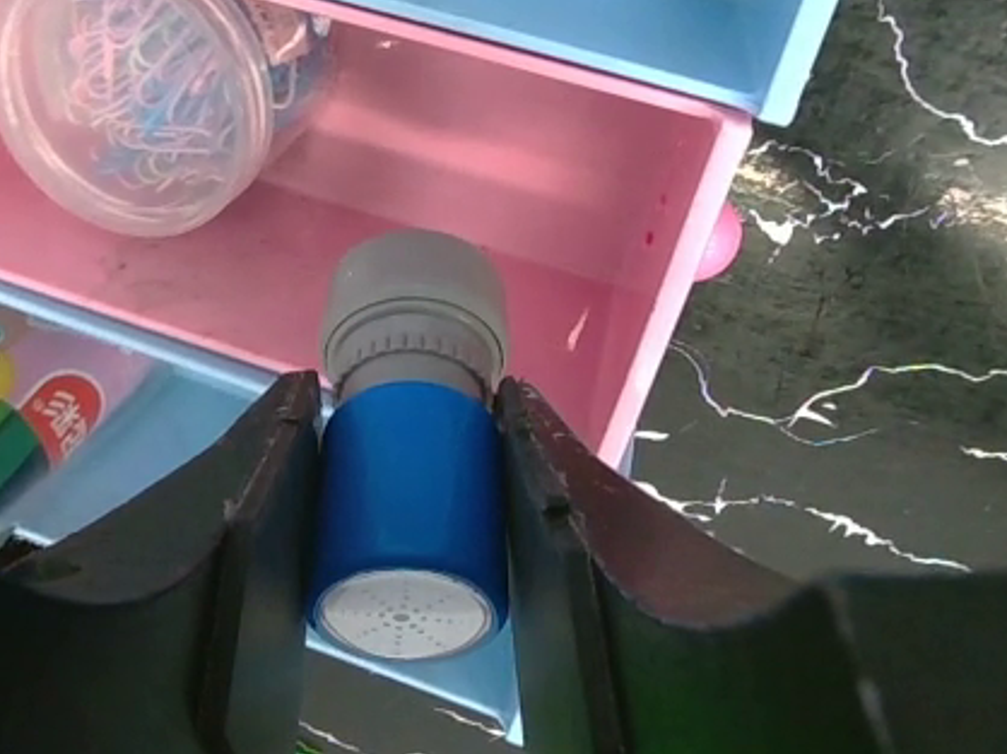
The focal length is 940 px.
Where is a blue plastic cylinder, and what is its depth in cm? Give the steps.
Position in the image: (410, 538)
Edge pixels: (408, 384), (408, 658)
Span in the image = 658 - 384 = 274 px
Actual span: about 3.5 cm
Depth = focal length * actual span / span in the image = 940 * 3.5 / 274 = 12.0 cm
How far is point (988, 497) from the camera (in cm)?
23.5
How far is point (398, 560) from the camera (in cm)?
10.8
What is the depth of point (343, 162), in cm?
23.6
